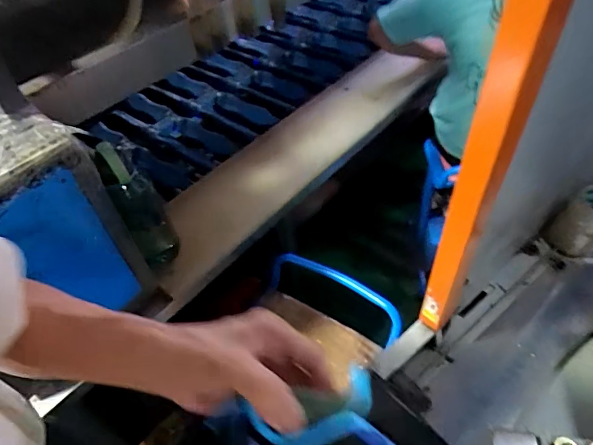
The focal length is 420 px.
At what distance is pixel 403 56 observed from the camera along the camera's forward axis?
155.7cm

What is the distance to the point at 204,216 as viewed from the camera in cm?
127.6

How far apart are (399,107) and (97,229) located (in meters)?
1.042

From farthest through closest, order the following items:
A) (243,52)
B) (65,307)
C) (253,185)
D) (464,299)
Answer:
(243,52) > (253,185) > (464,299) > (65,307)

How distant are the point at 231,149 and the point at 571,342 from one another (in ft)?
4.138

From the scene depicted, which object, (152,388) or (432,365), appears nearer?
(152,388)

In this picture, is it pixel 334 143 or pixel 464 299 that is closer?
pixel 464 299

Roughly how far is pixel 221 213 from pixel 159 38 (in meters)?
0.501

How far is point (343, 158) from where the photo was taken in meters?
1.249

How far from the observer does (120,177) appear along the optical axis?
2.556ft

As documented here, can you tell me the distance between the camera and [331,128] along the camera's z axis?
4.266 feet

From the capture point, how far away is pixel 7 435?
286 mm

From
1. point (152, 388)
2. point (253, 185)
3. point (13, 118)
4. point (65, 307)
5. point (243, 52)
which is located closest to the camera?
point (152, 388)

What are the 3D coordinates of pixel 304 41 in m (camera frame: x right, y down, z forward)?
(0.044, -0.971, 2.262)

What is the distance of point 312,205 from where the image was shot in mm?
1630

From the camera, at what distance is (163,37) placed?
105.6 cm

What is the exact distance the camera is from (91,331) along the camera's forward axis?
338mm

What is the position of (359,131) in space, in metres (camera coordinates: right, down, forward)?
(0.196, -0.284, 1.313)

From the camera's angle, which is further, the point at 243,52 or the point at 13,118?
the point at 243,52

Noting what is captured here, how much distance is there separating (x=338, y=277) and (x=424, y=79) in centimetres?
80.3

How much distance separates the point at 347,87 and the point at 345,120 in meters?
0.283

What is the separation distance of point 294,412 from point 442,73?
1379mm

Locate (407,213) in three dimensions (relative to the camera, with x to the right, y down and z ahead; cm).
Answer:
(50.3, -4.3, 192.1)
